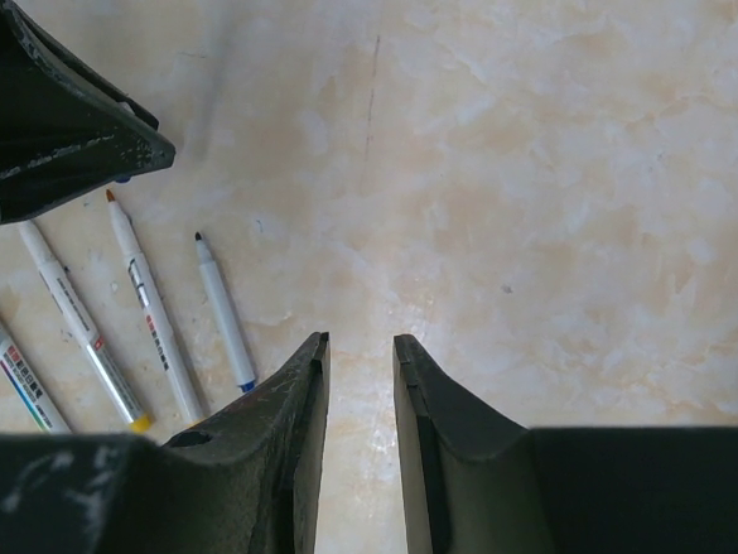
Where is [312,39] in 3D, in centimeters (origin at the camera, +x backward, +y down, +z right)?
(-26.0, -12.6, -3.0)

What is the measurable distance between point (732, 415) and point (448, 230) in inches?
7.97

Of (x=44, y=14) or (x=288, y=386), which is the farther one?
(x=44, y=14)

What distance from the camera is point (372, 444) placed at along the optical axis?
0.274 metres

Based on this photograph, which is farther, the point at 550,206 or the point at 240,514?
the point at 550,206

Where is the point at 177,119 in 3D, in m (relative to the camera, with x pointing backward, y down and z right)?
(-0.259, -0.083, -0.101)

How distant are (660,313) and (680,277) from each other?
0.079 feet

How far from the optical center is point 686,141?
0.903ft

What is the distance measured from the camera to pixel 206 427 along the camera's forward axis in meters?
0.080

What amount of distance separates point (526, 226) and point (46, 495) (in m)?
0.267

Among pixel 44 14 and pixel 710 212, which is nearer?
pixel 44 14

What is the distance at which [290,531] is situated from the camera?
2.98 inches

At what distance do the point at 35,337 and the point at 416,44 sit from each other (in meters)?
0.255

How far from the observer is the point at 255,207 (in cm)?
26.3

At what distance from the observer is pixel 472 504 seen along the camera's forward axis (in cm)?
5.3

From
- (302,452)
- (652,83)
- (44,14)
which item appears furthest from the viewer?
(652,83)

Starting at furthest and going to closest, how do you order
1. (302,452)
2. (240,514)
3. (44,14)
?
(44,14)
(302,452)
(240,514)

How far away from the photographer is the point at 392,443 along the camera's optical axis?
0.275m

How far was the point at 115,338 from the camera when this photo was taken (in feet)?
0.864

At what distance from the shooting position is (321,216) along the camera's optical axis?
26.6cm

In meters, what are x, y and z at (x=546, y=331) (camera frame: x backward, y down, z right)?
(-0.276, 0.030, 0.100)

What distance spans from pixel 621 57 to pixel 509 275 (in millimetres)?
137

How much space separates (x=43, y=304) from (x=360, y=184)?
0.179 metres
